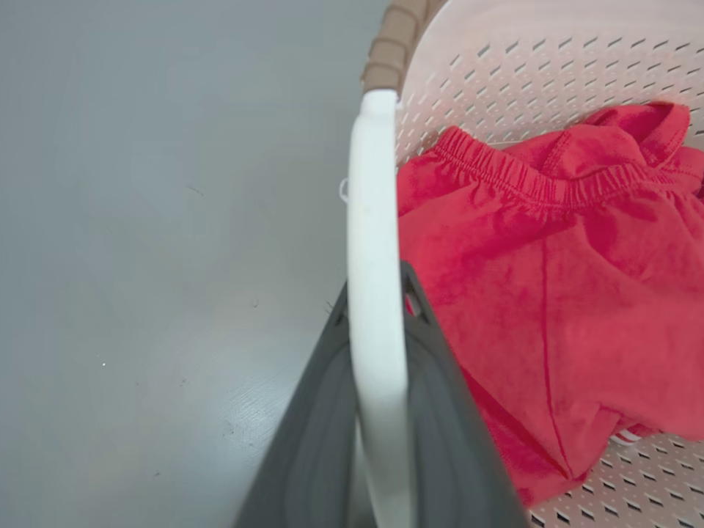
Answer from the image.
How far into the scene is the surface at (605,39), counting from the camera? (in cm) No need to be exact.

Close to 14 cm.

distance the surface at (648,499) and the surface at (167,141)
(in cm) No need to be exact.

Estimated: 46 cm.

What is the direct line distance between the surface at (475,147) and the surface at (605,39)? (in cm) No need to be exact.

7 cm

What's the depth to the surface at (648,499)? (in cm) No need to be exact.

It's roughly 16 cm from the lens.

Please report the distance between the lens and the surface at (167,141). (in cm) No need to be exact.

The camera is 37 cm from the surface at (167,141).

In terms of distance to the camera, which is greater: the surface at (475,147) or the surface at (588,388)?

The surface at (475,147) is further.

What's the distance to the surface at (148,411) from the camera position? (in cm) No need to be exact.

Estimated at 39 cm.

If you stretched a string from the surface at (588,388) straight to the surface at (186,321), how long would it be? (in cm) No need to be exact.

Estimated: 37 cm.

